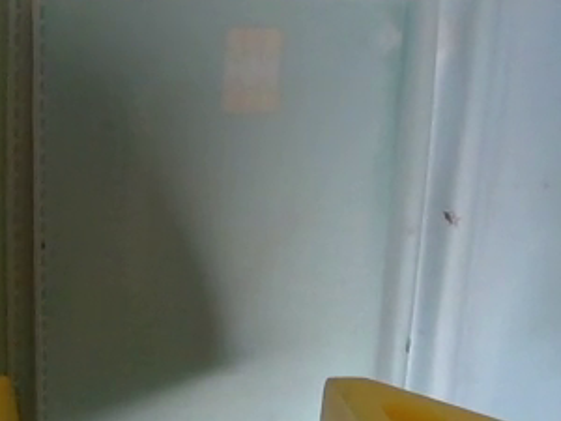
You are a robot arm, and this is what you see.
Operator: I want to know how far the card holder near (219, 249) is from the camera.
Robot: 0.103 m or so.
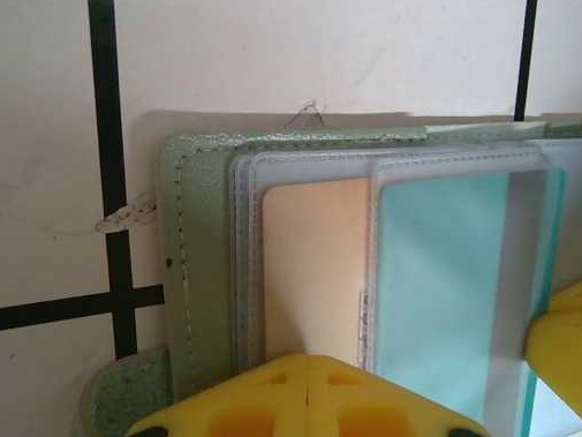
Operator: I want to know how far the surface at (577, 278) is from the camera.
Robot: 0.133 m or so.
